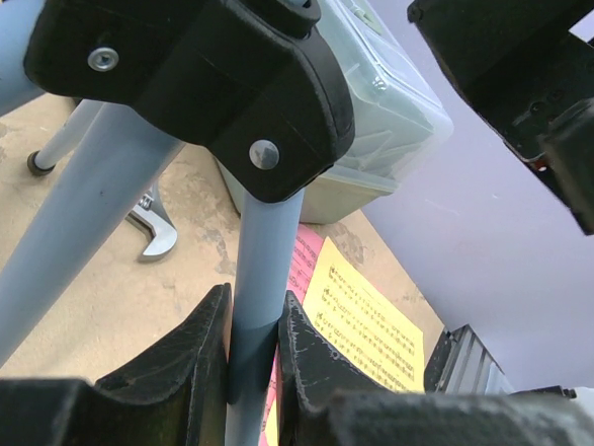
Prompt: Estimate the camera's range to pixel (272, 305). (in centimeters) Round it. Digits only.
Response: 11

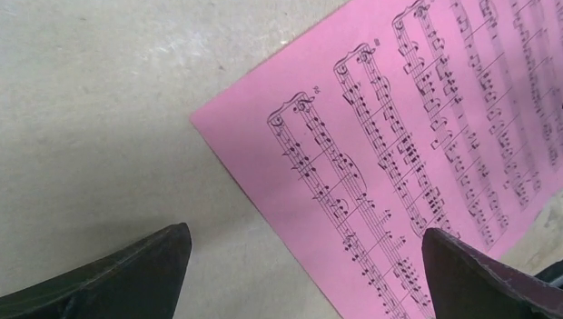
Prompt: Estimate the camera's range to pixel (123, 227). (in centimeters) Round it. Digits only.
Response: 16

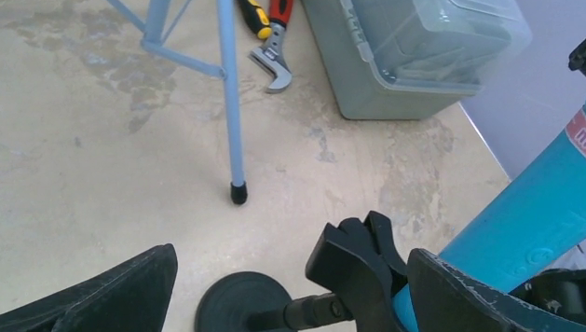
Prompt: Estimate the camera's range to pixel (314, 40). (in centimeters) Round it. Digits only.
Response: 65

